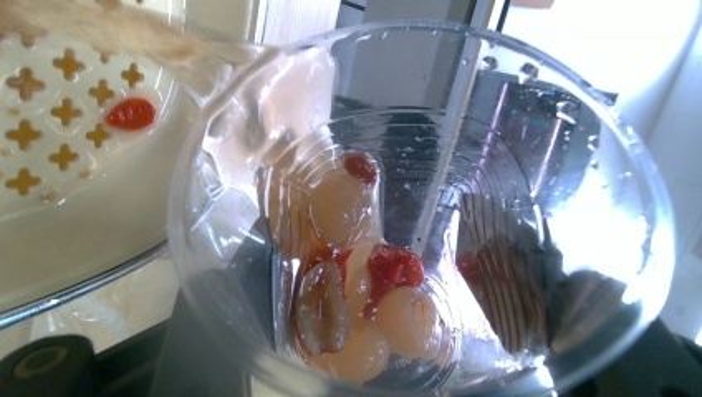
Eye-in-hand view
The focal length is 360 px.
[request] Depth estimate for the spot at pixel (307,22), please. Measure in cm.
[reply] Roughly 37.9 cm.
